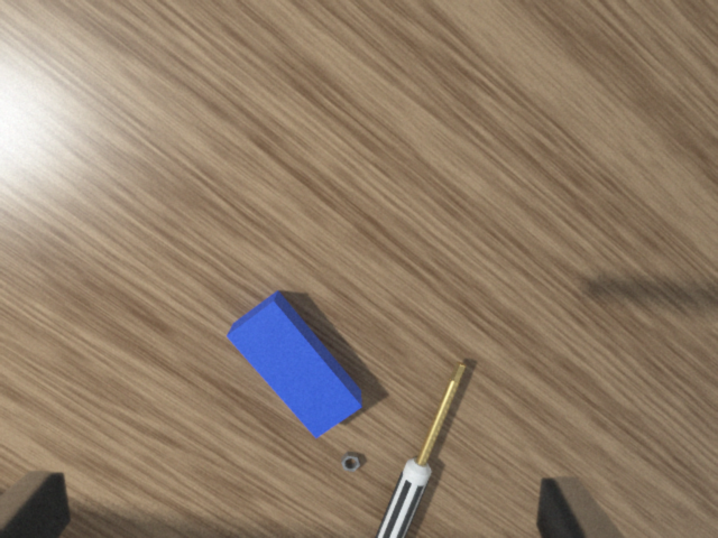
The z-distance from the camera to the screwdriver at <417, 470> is 12.3 inches.
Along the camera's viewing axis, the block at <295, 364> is 11.3 inches out.
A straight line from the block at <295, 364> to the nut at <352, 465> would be 3.1 inches long.
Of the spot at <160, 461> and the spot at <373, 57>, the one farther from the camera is the spot at <160, 461>.
